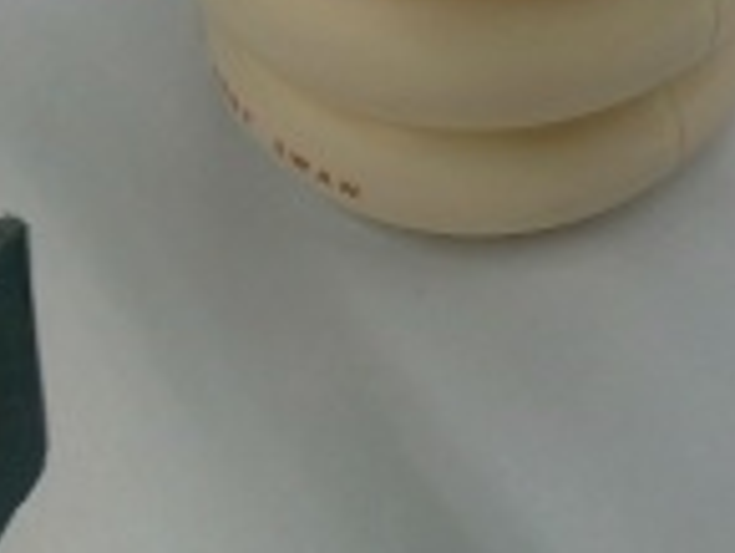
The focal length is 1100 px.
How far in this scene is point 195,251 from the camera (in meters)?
0.201

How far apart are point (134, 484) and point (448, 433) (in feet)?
0.170

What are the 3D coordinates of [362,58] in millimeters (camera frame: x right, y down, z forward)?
(-1, -30, 148)

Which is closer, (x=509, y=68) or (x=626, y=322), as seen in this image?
(x=509, y=68)

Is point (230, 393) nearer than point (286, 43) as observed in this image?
No

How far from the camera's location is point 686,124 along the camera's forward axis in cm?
17.5

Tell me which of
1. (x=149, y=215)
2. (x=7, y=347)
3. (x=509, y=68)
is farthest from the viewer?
(x=149, y=215)

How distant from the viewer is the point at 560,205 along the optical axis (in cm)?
17.8

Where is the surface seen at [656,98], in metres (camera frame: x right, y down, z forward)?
(0.044, -0.027, 0.167)

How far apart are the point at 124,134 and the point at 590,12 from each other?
106 millimetres

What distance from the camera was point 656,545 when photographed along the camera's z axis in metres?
0.170

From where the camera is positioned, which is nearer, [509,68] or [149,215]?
[509,68]

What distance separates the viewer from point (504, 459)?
178 millimetres

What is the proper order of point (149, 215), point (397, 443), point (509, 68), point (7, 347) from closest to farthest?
point (7, 347) < point (509, 68) < point (397, 443) < point (149, 215)

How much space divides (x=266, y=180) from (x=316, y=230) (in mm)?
15

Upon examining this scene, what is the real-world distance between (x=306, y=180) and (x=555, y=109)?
1.91 inches

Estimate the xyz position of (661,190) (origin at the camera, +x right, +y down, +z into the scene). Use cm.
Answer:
(5.3, -1.6, 19.7)

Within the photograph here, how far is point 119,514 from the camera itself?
0.181 m

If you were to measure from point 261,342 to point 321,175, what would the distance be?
0.104ft

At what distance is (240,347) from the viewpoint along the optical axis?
19.2 centimetres

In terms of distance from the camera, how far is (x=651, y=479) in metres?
0.175

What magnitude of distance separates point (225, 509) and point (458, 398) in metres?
0.042

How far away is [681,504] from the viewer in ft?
0.565
